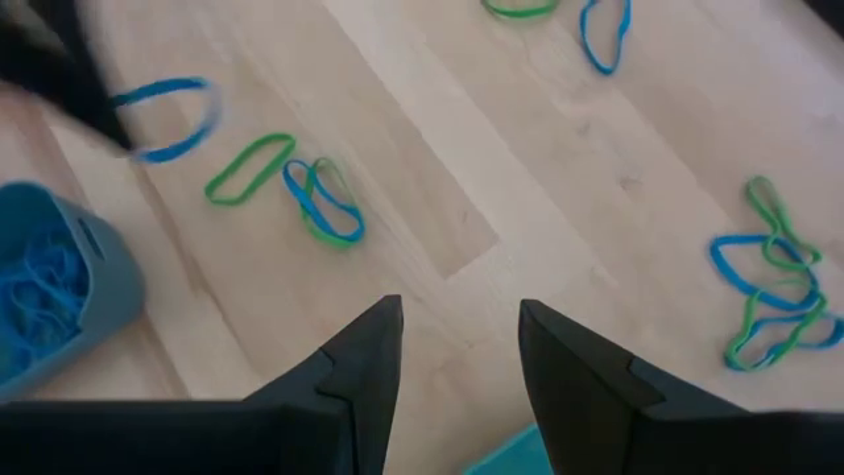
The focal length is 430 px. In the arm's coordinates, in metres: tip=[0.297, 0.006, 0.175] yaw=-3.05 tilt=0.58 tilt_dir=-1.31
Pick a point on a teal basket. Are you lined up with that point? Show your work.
Teal basket: pixel (33, 210)
Spot straight below the gripper: (468, 324)
Error right in the image ≈ -0.286 m
Error up in the image ≈ 0.072 m
Image right, in the arm's axes = (cos(yaw), sin(yaw)) = (cos(-3.05), sin(-3.05)) = (-0.996, -0.091)
Image up, in the arm's axes = (-sin(yaw), cos(yaw)) = (0.091, -0.996)
Move = error right × image right + error up × image up = -0.286 × (-0.996, -0.091) + 0.072 × (0.091, -0.996) = (0.291, -0.046) m
New position = tip + move = (0.297, 0.006) + (0.291, -0.046) = (0.588, -0.040) m
Distance to move = √(0.291² + (-0.046)²) = 0.295 m
Lined up (within 0.02 m)? 0.295 ≥ 0.02, so no
